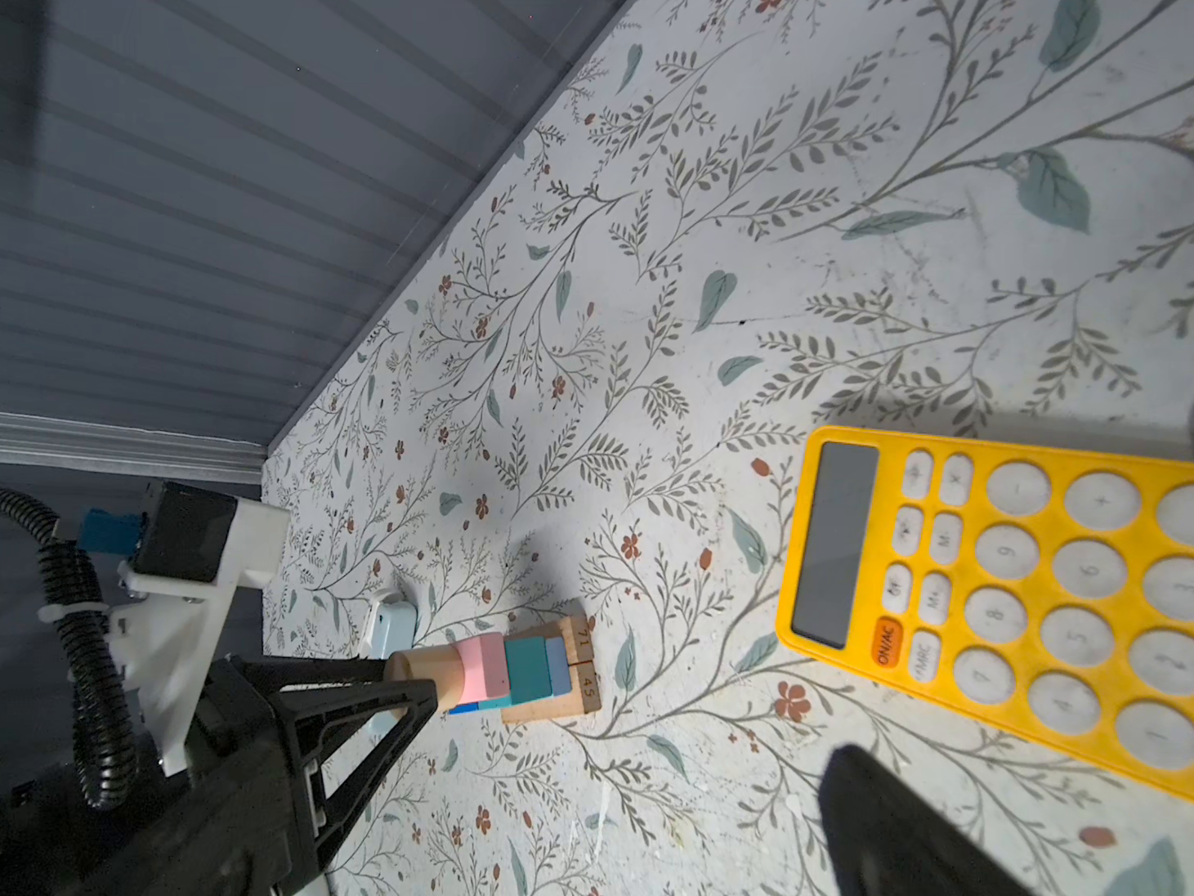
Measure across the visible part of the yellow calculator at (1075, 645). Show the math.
Actual span ≈ 8.5 cm
Edge pixels: (1062, 751), (1099, 454)
Span in pixels = sqrt((1099 - 1062)^2 + (751 - 454)^2) = 299 px
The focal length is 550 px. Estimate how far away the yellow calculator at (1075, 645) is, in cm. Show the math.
Depth = focal length * actual span / span in pixels = 550 * 8.5 / 299 = 15.6 cm
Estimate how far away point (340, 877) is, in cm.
51.4
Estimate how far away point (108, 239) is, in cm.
47.8
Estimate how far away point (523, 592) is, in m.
0.369
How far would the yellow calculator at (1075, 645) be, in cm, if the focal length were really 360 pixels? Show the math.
Depth = focal length * actual span / span in pixels = 360 * 8.5 / 299 = 10.2 cm
